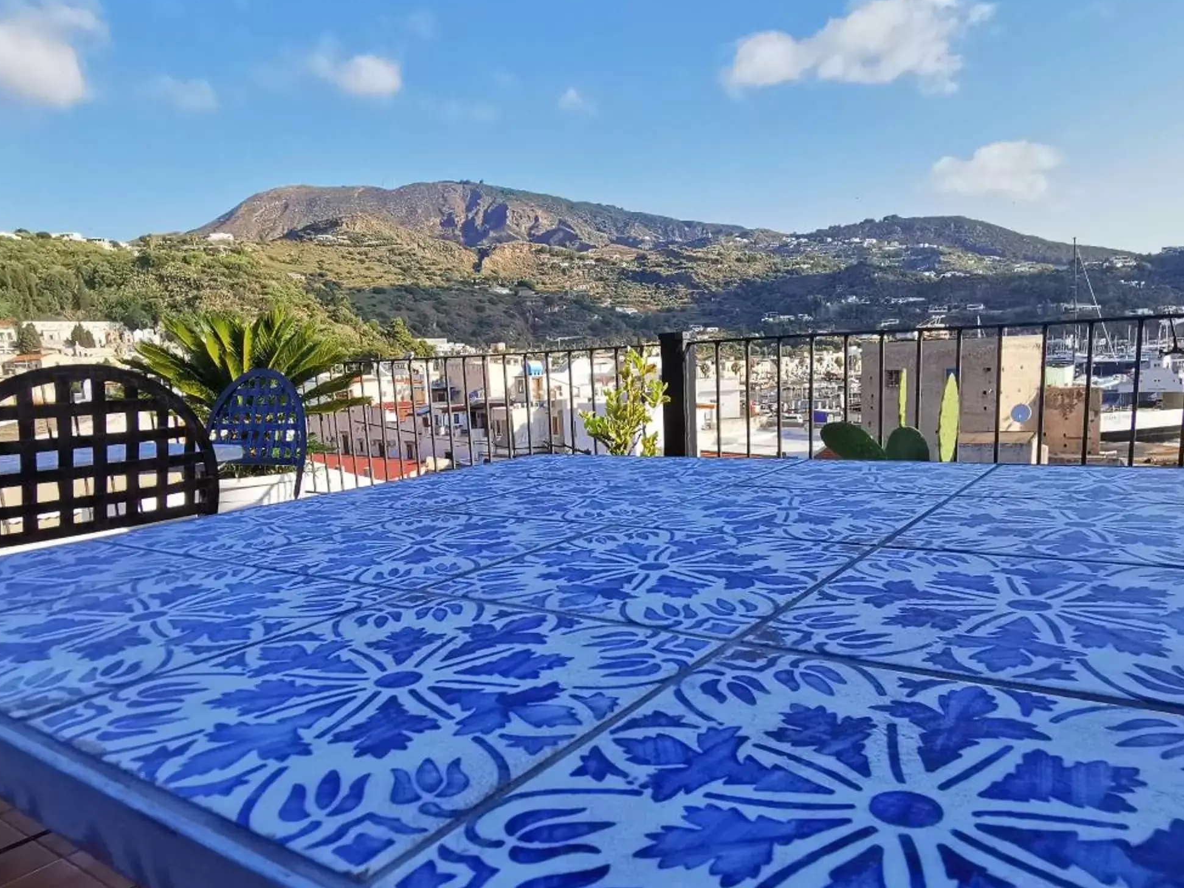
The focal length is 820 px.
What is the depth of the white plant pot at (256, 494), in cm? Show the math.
Edges: (219, 495), (293, 487)
Real span: about 34.0 cm
Span in pixels = sqrt((293 - 219)^2 + (495 - 487)^2) = 74 px
Distance = focal length * real span / span in pixels = 820 * 34.0 / 74 = 376.8 cm
